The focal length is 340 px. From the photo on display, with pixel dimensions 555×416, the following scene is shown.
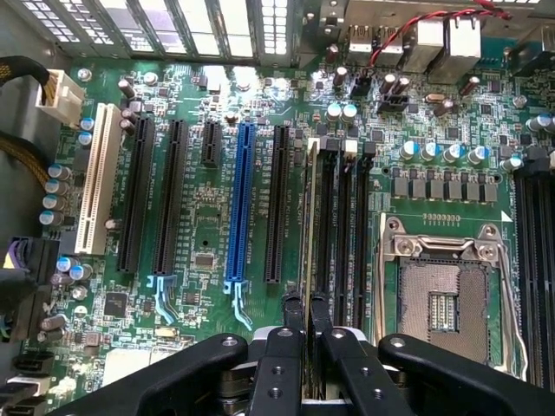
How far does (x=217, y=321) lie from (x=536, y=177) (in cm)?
20.0

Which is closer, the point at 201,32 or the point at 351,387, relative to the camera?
the point at 351,387

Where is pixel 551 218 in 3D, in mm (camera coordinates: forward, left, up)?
(196, -159, -4)

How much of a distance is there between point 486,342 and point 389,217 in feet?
0.280

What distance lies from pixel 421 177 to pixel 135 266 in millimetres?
173

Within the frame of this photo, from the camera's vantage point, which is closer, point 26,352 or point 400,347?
point 400,347

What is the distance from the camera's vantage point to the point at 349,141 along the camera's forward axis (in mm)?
186

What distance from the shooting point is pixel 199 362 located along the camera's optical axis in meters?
0.091

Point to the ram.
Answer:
(307,226)

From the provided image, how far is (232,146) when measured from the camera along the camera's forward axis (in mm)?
206

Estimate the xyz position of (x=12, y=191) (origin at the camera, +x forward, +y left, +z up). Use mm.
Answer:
(183, 143, 11)

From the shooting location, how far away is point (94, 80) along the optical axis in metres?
0.212

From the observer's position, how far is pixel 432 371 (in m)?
0.091

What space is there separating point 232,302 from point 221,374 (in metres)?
0.081

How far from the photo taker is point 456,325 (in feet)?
0.613

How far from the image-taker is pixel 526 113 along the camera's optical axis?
0.686 feet

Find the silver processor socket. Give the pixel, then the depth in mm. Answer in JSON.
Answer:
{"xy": [442, 295], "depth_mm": 190}

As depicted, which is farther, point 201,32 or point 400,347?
point 201,32

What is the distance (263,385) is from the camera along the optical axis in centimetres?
7.9
